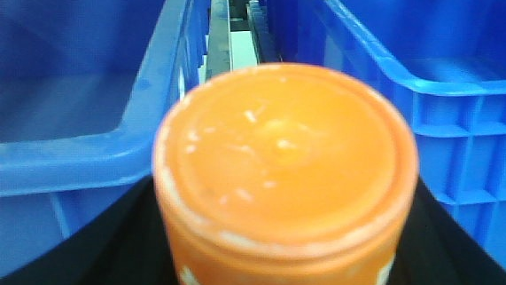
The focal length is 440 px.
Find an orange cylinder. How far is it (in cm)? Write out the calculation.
Position in the image: (284, 159)
Opposite edges: (155, 186), (416, 186)
Apparent size = 416 - 155 = 261 px
Actual size: about 4.6 cm
Depth = focal length * actual size / apparent size = 440 * 4.6 / 261 = 7.8 cm
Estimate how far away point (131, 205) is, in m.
0.091
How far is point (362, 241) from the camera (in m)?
0.070
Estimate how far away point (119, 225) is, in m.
0.084
